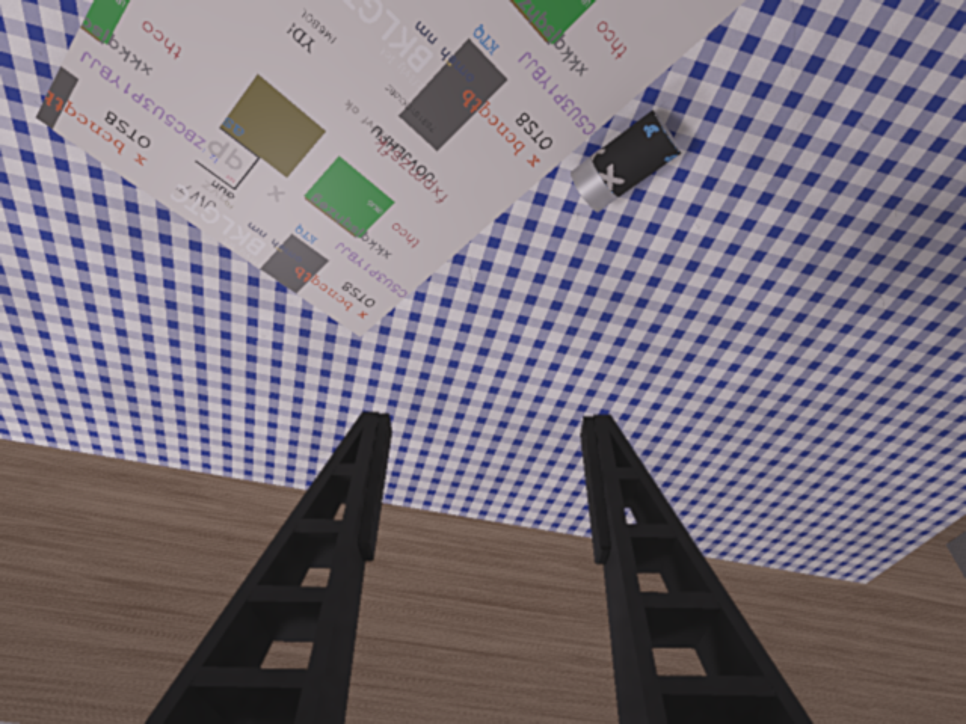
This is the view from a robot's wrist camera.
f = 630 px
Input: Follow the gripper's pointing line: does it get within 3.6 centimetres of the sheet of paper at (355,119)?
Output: Nope.
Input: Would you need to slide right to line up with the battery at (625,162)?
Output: Yep.
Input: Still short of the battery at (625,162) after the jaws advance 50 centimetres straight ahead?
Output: Nope.
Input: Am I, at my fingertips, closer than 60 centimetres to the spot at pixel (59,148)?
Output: Yep.
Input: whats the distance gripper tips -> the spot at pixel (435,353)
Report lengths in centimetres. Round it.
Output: 32
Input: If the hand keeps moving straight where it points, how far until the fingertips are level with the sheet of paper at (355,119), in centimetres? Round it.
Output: 24
